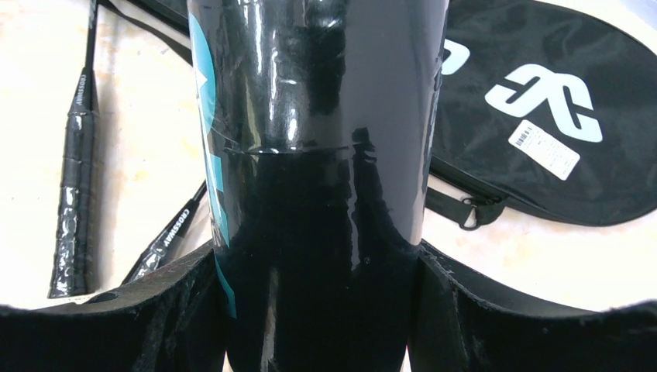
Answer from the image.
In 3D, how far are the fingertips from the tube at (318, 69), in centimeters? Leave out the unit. 9.4
